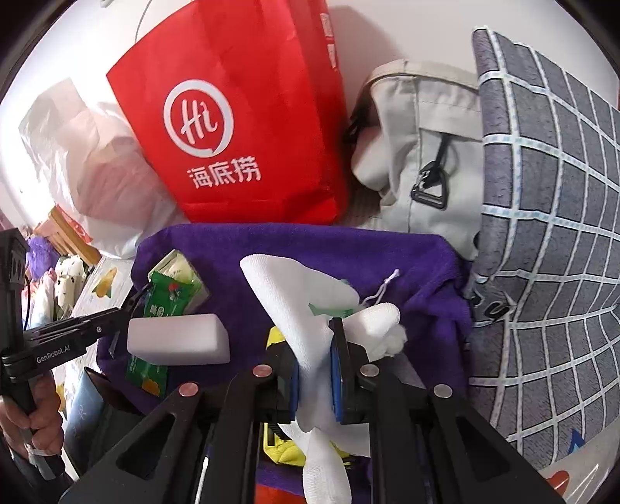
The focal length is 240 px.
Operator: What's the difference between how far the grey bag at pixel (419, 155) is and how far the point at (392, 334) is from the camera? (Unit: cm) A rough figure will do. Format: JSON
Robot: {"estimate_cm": 5}
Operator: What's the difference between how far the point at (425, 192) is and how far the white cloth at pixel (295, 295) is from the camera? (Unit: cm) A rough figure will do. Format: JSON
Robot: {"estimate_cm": 7}
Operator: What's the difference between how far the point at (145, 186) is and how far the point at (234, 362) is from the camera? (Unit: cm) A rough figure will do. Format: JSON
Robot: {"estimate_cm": 8}
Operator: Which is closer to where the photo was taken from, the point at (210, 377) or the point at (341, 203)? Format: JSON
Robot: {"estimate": "point at (210, 377)"}
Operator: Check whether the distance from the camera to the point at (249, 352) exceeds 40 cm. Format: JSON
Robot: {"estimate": false}
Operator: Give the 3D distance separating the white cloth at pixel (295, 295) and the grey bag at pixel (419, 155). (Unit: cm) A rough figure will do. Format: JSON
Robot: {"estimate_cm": 16}
